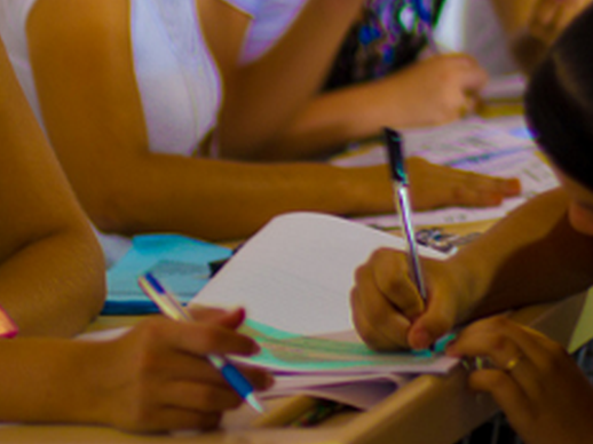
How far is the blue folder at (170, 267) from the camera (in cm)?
284.2
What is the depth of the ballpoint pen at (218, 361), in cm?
260.1
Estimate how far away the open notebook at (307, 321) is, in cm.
272.3
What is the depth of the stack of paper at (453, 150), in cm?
308.7
